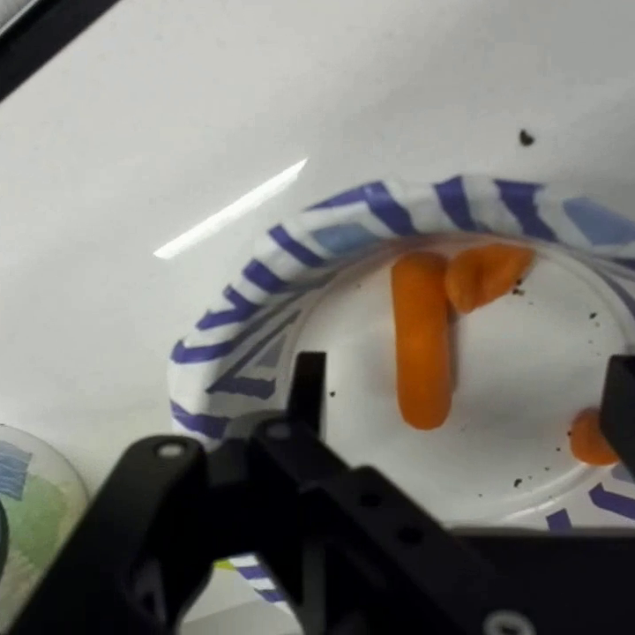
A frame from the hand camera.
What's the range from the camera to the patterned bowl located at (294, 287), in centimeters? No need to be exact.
15
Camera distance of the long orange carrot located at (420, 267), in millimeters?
165
